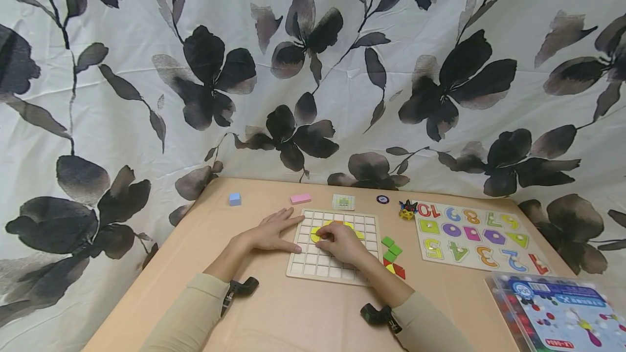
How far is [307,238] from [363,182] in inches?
11.42

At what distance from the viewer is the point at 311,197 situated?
0.725m

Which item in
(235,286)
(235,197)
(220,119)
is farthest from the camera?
(235,197)

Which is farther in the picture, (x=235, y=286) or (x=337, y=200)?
(x=337, y=200)

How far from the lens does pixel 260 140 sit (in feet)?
2.290

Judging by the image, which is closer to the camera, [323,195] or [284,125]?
[284,125]

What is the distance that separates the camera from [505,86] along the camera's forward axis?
1.663 ft

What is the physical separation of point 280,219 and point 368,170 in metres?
0.317

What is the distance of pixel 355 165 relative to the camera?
2.354 feet

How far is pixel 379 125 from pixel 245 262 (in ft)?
1.694

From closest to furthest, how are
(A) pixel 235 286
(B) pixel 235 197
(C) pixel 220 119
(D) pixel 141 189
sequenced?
1. (A) pixel 235 286
2. (D) pixel 141 189
3. (C) pixel 220 119
4. (B) pixel 235 197

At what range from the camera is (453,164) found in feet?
2.147

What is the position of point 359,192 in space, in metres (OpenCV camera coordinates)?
(0.152, 0.060, 0.755)

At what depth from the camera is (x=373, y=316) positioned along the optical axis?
0.434 m

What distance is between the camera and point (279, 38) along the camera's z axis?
48.4 cm

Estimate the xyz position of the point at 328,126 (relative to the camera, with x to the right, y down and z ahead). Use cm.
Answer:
(3.9, -15.0, 62.0)

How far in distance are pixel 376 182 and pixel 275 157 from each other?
0.341 meters

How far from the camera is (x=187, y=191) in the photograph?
62.6 cm

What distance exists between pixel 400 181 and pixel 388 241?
0.236 meters

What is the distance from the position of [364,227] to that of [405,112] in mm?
356

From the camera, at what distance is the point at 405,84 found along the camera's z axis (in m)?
0.509

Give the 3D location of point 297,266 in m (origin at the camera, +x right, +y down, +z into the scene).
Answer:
(-0.039, 0.235, 0.534)
